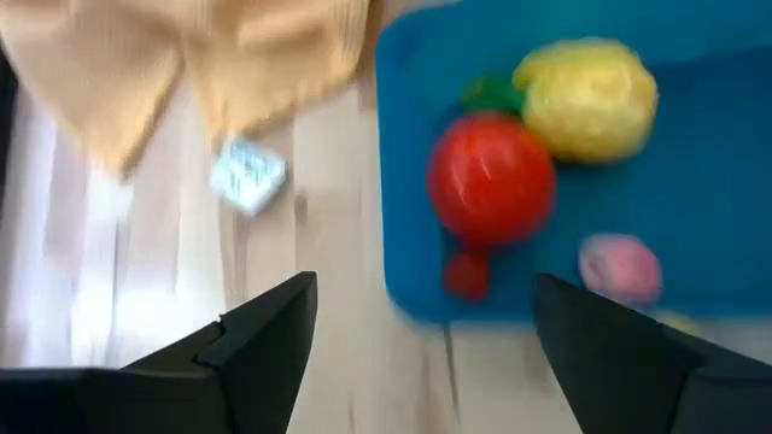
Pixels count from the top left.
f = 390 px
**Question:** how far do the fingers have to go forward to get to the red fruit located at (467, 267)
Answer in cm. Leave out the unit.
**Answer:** 6.8

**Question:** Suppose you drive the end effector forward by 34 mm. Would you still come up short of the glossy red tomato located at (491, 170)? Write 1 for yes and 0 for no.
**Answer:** 1

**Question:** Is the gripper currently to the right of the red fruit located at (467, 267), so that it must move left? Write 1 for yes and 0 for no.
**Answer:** 0

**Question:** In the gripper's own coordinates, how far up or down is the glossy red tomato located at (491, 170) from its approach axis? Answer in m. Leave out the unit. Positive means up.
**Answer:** 0.020

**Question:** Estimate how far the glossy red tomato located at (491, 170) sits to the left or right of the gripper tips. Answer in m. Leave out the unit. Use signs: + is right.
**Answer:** 0.031

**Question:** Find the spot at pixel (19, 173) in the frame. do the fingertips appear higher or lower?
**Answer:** lower

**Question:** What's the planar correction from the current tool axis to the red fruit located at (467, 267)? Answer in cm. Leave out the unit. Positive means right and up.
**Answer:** [2.6, -2.7]

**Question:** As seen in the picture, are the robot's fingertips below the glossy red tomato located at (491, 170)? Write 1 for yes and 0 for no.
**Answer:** 1

